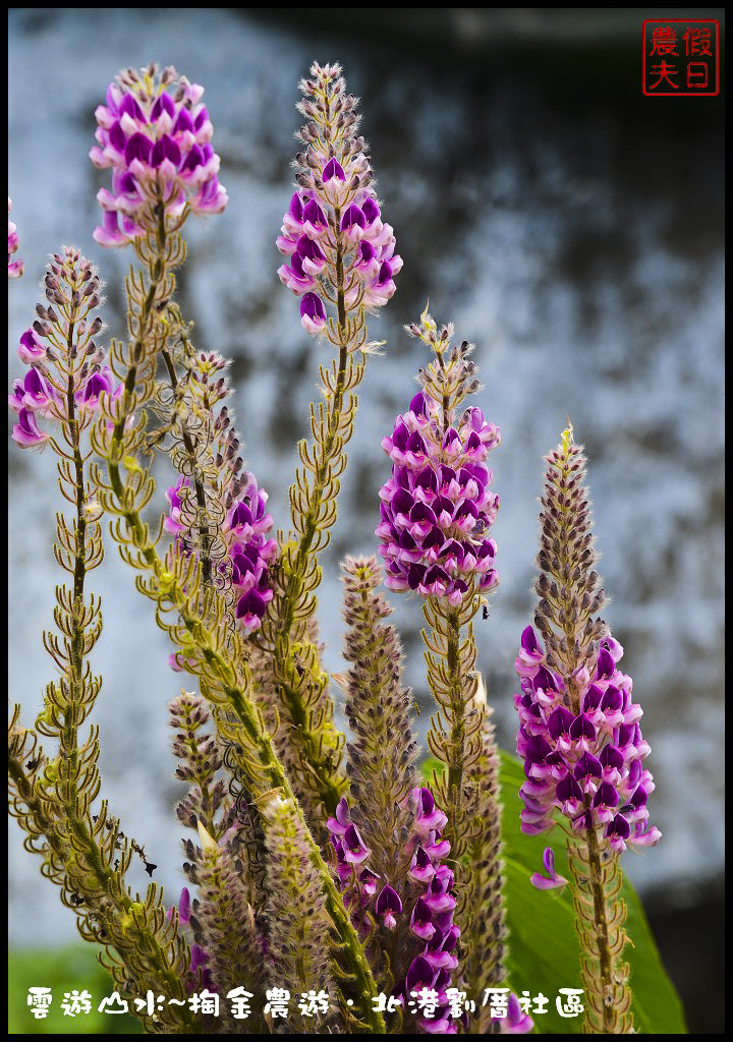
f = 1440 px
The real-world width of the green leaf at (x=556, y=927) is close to 6.8 cm.
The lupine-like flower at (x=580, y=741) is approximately 2.9 cm in width.
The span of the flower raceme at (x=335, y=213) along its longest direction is 6.1 cm.
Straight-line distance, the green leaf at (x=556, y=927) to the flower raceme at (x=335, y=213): 22.2 cm.
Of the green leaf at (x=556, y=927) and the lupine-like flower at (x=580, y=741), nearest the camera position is the lupine-like flower.
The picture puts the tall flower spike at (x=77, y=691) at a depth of 34.1 cm.
